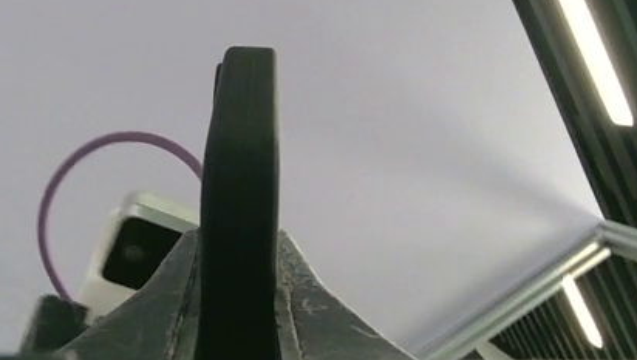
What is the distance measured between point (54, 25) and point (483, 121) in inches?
22.78

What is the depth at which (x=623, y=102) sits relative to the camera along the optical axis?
2834mm

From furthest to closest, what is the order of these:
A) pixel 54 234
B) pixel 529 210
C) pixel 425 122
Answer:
pixel 529 210 → pixel 425 122 → pixel 54 234

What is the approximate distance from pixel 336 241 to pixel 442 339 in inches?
8.91

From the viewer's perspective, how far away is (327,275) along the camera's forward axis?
3.021 ft

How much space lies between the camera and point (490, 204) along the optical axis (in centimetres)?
97.5

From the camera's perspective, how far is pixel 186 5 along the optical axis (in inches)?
31.35

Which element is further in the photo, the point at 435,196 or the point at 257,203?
the point at 435,196

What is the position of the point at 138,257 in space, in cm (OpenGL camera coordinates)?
(-8.4, -3.6, -30.1)

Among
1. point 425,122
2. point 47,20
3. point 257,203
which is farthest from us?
point 425,122

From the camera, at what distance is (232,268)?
98mm

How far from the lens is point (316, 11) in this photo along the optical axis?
844 millimetres

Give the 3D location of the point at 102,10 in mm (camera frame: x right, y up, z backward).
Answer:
(-260, 204, -770)

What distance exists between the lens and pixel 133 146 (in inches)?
32.02

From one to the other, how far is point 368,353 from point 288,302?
0.021 metres

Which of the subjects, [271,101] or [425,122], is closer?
[271,101]

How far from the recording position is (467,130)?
36.98 inches

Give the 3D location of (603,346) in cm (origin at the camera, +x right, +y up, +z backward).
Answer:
(163.7, -96.6, -405.5)

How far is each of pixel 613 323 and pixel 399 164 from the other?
3461 mm

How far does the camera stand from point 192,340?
0.085 m

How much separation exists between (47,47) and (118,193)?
7.85 inches

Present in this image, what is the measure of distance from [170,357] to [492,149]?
91.8cm

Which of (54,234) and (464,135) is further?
(464,135)
